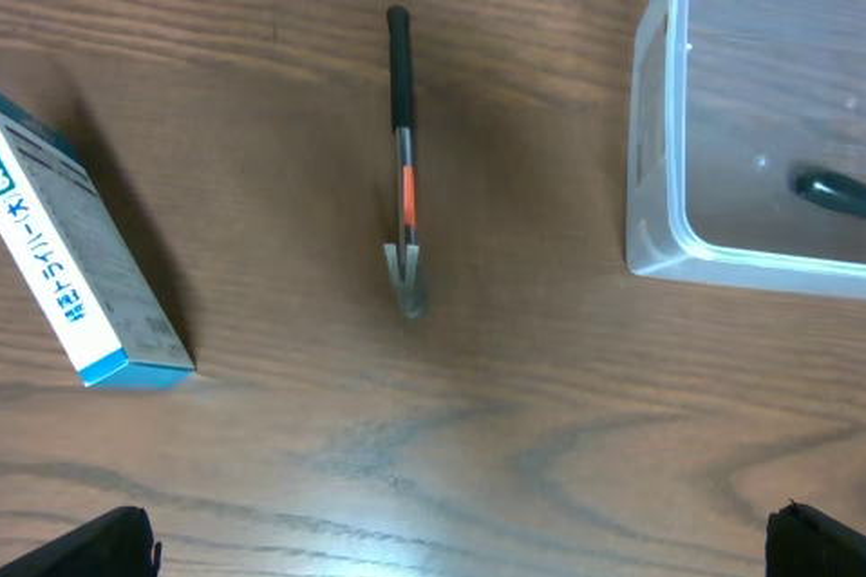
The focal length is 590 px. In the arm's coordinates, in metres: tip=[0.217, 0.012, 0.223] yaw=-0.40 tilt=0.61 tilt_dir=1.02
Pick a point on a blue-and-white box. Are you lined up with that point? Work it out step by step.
Blue-and-white box: pixel (18, 161)
Where the gripper would land if lowered straight down: (434, 448)
Offset right in the picture: about -0.183 m
Offset up in the picture: about 0.126 m
Picture right, in the arm's axes = (cos(yaw), sin(yaw)) = (cos(-0.40), sin(-0.40)) = (0.921, -0.389)
Picture up, in the arm's axes = (-sin(yaw), cos(yaw)) = (0.389, 0.921)
Move = offset right * picture right + offset up * picture up = -0.183 * (0.921, -0.389) + 0.126 * (0.389, 0.921) = (-0.120, 0.187) m
Goal = tip + move = (0.217, 0.012) + (-0.120, 0.187) = (0.097, 0.199) m
Length of the move = sqrt((-0.120)^2 + 0.187^2) = 0.222 m
Lined up (within 0.02 m)? 0.222 >= 0.02, so no
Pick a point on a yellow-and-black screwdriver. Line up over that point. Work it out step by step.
Yellow-and-black screwdriver: pixel (827, 189)
Where the gripper would land if lowered straight down: (434, 448)
Offset right in the picture: about 0.236 m
Offset up in the picture: about 0.156 m
Picture right, in the arm's axes = (cos(yaw), sin(yaw)) = (cos(-0.40), sin(-0.40)) = (0.921, -0.389)
Picture up, in the arm's axes = (-sin(yaw), cos(yaw)) = (0.389, 0.921)
Move = offset right * picture right + offset up * picture up = 0.236 * (0.921, -0.389) + 0.156 * (0.389, 0.921) = (0.278, 0.052) m
Goal = tip + move = (0.217, 0.012) + (0.278, 0.052) = (0.495, 0.064) m
Length of the move = sqrt(0.278^2 + 0.052^2) = 0.283 m
Lined up before the move (within 0.02 m)? 0.283 >= 0.02, so no
